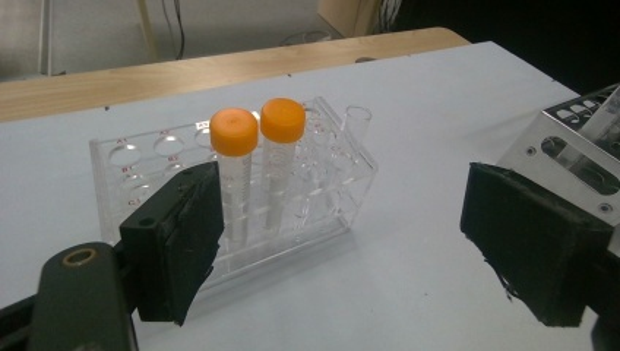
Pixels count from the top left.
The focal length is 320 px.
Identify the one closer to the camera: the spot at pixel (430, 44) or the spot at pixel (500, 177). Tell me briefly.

The spot at pixel (500, 177) is the nearer one.

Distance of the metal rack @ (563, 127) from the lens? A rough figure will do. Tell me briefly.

Looks like 0.27 m.

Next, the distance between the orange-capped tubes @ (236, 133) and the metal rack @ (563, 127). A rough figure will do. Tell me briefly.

Estimated: 0.28 m.

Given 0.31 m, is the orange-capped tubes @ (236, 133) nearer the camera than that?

Yes.

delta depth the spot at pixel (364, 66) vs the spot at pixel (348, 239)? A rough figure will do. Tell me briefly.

My estimate is 0.18 m.

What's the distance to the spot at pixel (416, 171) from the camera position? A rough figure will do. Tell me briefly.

Somewhere near 0.31 m.

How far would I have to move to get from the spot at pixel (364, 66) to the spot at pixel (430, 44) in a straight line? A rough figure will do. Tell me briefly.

Estimated: 0.21 m.

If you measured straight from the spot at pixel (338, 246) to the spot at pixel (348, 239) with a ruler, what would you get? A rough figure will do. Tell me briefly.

roughly 0.01 m

